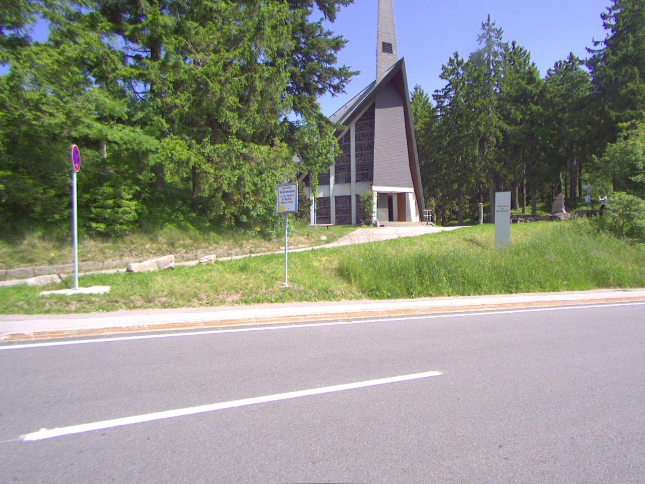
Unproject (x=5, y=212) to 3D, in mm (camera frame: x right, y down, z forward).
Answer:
(-11617, -1045, 14700)

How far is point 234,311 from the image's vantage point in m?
7.99

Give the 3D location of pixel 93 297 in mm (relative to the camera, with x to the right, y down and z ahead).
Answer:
(-5045, 1179, 8786)

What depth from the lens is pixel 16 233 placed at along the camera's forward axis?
13.9 m

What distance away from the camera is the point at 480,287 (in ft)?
44.1

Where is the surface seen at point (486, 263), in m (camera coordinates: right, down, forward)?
(5.91, 0.76, 14.22)

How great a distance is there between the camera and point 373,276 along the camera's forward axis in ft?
39.2

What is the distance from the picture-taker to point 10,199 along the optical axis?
15.5 metres

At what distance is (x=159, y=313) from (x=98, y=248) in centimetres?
801

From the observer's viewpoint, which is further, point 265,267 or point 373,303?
point 265,267

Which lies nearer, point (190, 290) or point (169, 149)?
point (190, 290)

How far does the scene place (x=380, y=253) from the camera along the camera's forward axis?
12550 mm

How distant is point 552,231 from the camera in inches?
776

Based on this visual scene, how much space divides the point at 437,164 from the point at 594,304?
133 ft

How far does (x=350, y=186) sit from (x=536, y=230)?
17.9 meters

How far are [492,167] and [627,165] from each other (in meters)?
17.2

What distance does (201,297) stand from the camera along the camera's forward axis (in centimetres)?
964

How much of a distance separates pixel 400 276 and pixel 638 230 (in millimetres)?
16789

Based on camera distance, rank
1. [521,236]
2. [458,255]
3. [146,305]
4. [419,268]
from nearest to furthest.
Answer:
[146,305], [419,268], [458,255], [521,236]

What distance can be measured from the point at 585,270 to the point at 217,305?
15.3 metres

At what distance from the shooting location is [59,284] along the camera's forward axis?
9.34 m

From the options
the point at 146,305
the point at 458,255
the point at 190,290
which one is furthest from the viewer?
the point at 458,255

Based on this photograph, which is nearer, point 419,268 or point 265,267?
point 265,267
